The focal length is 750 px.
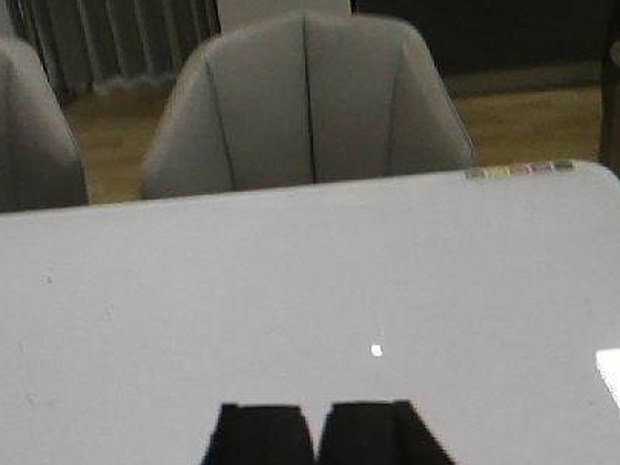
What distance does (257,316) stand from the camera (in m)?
0.730

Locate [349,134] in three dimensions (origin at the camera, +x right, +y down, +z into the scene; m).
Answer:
(0.057, -0.143, 1.105)

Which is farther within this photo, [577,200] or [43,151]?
[43,151]

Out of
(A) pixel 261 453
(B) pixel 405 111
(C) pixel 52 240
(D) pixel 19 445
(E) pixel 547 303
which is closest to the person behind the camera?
(A) pixel 261 453

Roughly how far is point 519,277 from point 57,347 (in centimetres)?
45.4

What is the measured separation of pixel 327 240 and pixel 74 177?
487 millimetres

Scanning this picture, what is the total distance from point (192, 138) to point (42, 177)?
266 mm

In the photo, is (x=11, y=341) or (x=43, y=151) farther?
(x=43, y=151)

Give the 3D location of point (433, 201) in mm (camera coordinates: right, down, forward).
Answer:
(149, -37, 917)

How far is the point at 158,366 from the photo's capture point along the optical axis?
26.62 inches

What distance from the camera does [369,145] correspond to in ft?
3.599

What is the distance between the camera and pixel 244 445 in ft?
0.339

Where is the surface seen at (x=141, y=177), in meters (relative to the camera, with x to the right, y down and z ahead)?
(-0.235, -0.077, 1.059)

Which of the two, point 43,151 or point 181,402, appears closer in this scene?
point 181,402

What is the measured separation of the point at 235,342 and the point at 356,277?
155mm

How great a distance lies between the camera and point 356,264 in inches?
31.59

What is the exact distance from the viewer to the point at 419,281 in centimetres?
76.4

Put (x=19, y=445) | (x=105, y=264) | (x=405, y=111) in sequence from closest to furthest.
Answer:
1. (x=19, y=445)
2. (x=105, y=264)
3. (x=405, y=111)

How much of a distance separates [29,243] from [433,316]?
1.649 feet

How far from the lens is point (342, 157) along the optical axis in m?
1.117

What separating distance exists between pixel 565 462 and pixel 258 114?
2.352 ft

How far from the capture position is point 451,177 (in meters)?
0.973

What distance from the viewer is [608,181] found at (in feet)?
3.025
